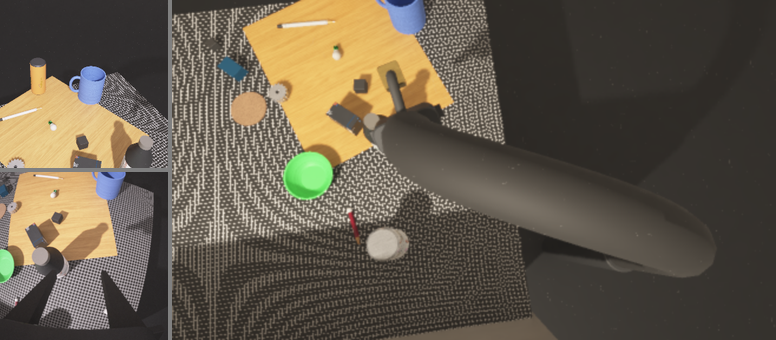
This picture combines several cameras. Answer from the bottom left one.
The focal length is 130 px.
to point at the cube near x=57, y=218 how must the gripper move in left right and up down
1. 8.5cm to the left, 6.2cm down
2. 8.5cm to the right, 6.2cm up
3. 8.5cm to the left, 6.2cm up
4. 8.5cm to the right, 6.2cm down
3.
How far does the bowl near x=1, y=266 sit to either side of the jaws?
1. 28.7cm to the right
2. 28.7cm to the left
2.
How does the arm need to move the fingertips, in the gripper frame, to reach the gear near x=13, y=207?
1. 26.9cm to the left, 11.5cm up, 29.3cm forward
2. 26.9cm to the right, 11.5cm down, 29.3cm forward
3. 26.9cm to the right, 11.5cm up, 29.3cm forward
4. 26.9cm to the left, 11.5cm down, 29.3cm forward
1.
What's the left-right separation from the fingertips to the mug near x=109, y=184?
1. 8.0cm to the right
2. 8.0cm to the left
1.
Would the bowl near x=1, y=266 remain out ahead of the end effector after it moves 30cm forward?
1. No
2. Yes
1.
Tell me if the bottle near x=52, y=262 is further right than the fingers.
1. Yes
2. No
2.
What distance lies between the bulb near x=53, y=194 and the tips of the gripper?
1. 37.2cm
2. 63.4cm
1.
need the TCP aimed at the box near x=36, y=236, camera frame up or down?
1. down
2. up
2.
